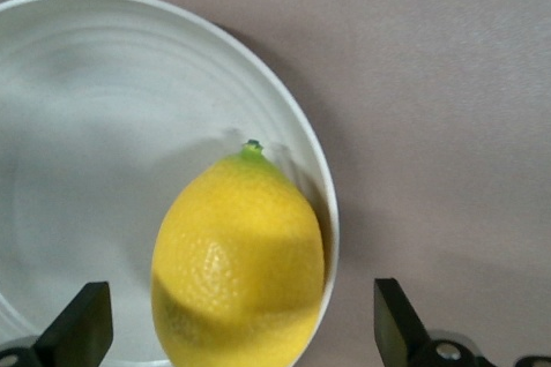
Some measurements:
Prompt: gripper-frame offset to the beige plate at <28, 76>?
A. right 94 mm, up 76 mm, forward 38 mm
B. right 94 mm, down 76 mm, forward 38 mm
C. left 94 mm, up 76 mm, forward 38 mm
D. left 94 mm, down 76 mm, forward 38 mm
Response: C

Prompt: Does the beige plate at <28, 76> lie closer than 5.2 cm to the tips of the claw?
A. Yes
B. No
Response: B

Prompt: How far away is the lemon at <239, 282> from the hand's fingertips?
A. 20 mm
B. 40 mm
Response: A

